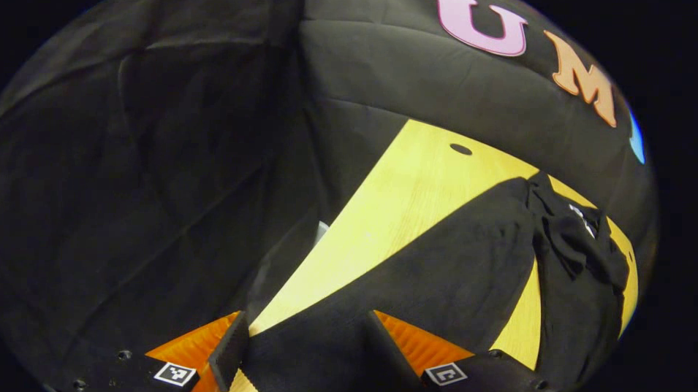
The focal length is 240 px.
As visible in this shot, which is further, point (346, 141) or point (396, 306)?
point (346, 141)

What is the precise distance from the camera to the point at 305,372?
9.1cm

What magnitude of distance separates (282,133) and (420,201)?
535 mm

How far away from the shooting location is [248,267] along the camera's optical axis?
0.59 metres

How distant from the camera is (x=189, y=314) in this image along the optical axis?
14.63 inches

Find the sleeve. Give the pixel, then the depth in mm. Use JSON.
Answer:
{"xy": [425, 277], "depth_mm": 162}

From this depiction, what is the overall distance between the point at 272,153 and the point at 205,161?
9.63 inches

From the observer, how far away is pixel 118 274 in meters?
0.21

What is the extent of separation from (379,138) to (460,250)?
0.60 metres

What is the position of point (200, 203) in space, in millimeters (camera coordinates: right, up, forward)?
(-295, -10, 396)

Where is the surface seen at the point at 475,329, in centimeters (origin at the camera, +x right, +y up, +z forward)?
(10.0, -10.4, 12.5)

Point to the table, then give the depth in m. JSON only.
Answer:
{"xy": [403, 197], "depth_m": 0.245}

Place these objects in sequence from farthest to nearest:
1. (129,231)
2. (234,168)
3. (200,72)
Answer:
(234,168) > (200,72) > (129,231)

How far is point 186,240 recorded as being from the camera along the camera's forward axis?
370mm

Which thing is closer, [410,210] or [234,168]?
[410,210]

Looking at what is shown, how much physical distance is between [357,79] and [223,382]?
0.77 m

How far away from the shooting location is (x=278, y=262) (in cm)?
74.5

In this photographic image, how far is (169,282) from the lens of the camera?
1.070ft

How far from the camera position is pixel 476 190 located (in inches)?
11.43
